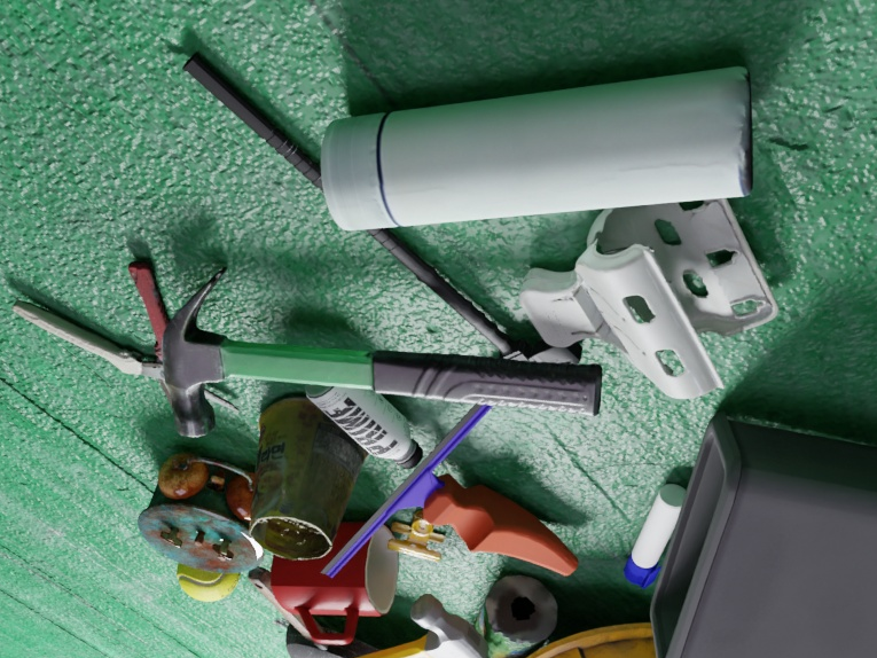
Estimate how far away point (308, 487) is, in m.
0.81
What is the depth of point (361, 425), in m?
0.81
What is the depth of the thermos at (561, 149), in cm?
57.8
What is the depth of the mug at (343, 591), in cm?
98.9
